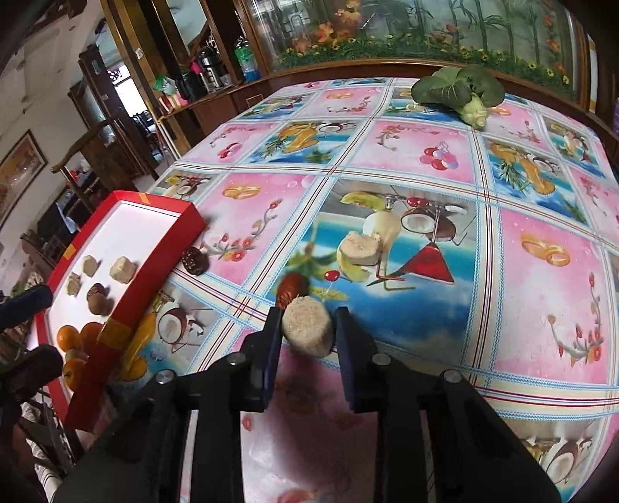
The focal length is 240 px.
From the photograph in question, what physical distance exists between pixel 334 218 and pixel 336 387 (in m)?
0.120

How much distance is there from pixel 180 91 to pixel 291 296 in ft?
5.859

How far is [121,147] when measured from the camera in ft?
8.207

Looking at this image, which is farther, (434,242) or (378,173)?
(378,173)

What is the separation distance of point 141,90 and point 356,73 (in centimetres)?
188.4

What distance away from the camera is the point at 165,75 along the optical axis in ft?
4.112

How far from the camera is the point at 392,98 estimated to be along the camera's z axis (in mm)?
320

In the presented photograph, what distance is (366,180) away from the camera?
7.80 inches

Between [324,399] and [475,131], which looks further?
[475,131]

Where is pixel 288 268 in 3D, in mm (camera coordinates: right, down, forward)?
(-12, 9, 160)

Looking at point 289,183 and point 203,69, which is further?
point 203,69

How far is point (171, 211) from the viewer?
23.0cm

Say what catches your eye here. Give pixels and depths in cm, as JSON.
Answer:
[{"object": "pale round cut chunk", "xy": [306, 330], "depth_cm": 10.4}, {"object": "fruit-print tablecloth", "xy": [426, 163], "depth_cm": 19.6}]

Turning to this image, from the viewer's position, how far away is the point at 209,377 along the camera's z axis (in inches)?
2.58

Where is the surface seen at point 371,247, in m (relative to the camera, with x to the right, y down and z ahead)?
(0.038, -0.004, 0.137)

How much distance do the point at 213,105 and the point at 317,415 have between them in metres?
1.648

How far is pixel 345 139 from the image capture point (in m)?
0.258

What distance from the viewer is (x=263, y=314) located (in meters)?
0.143
